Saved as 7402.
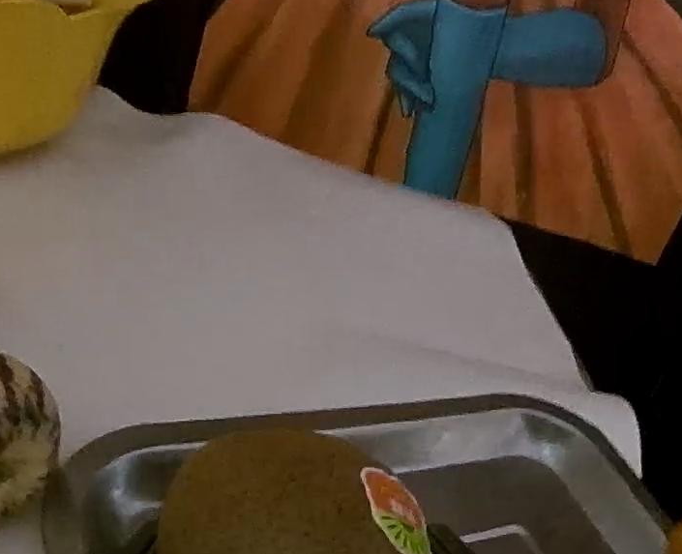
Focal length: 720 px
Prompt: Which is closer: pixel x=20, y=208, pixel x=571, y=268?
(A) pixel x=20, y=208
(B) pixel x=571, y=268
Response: (A) pixel x=20, y=208

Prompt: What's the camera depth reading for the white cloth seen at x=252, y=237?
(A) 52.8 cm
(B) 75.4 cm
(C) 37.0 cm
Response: (C) 37.0 cm

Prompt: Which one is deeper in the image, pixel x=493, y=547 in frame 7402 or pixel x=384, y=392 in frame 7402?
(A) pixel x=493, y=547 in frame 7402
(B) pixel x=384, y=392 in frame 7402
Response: (B) pixel x=384, y=392 in frame 7402

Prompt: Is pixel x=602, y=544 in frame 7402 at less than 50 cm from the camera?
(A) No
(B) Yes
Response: (B) Yes

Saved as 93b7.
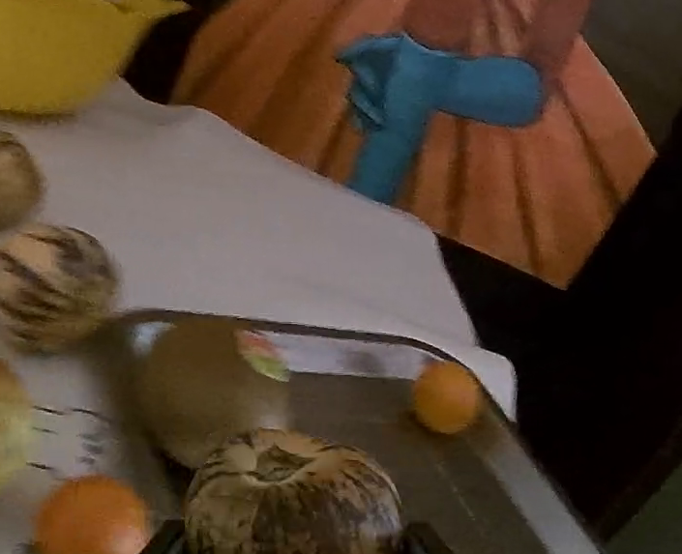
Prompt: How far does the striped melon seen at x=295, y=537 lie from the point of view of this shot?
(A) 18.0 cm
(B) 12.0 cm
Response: (B) 12.0 cm

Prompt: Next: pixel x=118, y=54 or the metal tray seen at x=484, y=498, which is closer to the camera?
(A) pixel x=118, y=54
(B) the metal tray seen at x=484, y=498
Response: (B) the metal tray seen at x=484, y=498

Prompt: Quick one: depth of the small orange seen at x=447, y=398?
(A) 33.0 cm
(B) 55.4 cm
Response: (A) 33.0 cm

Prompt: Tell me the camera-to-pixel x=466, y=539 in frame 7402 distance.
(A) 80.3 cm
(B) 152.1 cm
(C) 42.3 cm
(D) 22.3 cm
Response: (D) 22.3 cm

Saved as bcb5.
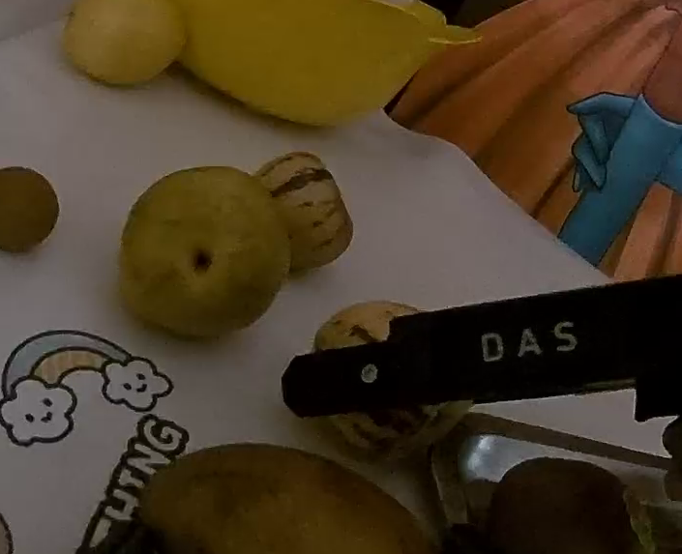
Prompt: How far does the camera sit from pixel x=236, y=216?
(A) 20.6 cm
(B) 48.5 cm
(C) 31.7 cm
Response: (A) 20.6 cm

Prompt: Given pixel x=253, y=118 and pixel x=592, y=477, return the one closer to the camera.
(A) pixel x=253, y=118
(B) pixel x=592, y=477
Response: (B) pixel x=592, y=477

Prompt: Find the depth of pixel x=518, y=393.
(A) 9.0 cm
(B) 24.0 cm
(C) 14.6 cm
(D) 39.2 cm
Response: (C) 14.6 cm

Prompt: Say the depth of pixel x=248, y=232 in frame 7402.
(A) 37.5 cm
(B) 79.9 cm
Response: (A) 37.5 cm

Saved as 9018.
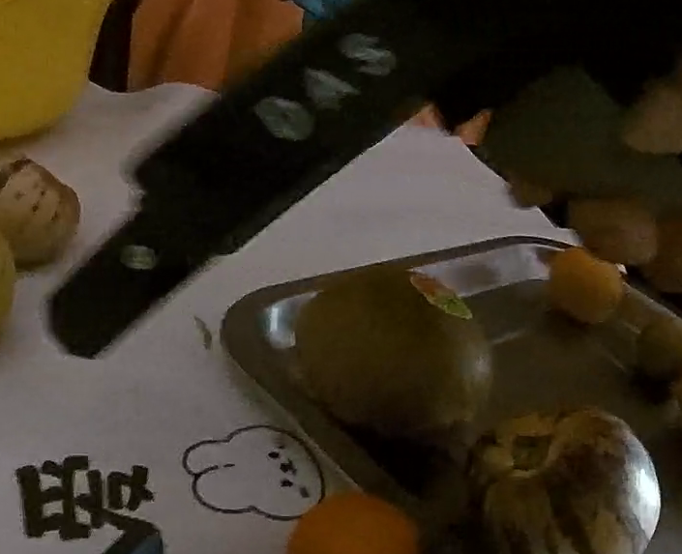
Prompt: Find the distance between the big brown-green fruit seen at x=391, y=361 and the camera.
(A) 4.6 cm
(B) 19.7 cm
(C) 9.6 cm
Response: (B) 19.7 cm

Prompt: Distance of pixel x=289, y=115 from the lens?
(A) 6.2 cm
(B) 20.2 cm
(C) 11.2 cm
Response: (C) 11.2 cm

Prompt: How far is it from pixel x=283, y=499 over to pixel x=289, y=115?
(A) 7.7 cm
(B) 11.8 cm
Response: (B) 11.8 cm

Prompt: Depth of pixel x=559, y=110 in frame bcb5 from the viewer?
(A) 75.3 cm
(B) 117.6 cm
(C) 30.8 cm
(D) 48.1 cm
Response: (A) 75.3 cm

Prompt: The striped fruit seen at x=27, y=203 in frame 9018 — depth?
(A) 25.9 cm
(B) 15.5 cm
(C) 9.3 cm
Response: (A) 25.9 cm

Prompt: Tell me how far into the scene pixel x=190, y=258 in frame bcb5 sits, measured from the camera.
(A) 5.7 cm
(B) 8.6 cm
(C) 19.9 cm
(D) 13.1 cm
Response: (C) 19.9 cm

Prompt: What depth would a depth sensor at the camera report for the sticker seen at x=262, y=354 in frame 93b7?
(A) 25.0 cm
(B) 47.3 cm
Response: (A) 25.0 cm

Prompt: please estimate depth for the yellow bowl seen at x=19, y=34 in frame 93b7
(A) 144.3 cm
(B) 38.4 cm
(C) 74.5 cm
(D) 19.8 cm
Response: (B) 38.4 cm

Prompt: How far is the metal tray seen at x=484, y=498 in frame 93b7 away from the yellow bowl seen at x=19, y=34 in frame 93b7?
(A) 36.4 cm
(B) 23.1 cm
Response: (A) 36.4 cm

